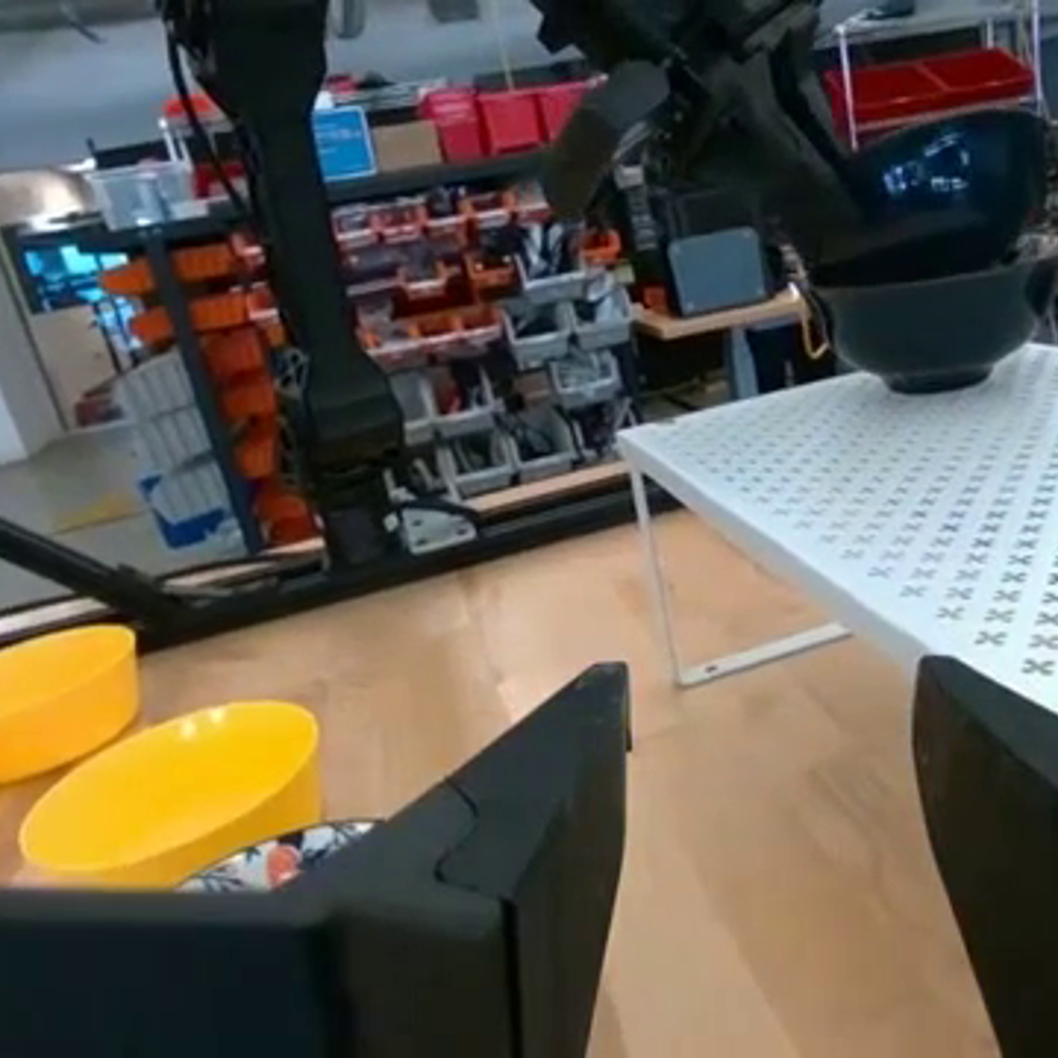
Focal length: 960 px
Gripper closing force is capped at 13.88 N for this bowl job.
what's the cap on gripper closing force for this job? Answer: The closing force is capped at 13.88 N.
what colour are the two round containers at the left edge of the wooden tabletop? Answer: They're both yellow.
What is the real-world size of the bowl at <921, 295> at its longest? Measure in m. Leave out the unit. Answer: 0.084
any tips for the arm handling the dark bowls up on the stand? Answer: grip the rim gently, lift straight up
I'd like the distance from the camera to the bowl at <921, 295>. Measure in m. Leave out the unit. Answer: 0.381
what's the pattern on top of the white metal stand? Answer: rows of small x-shaped cutouts
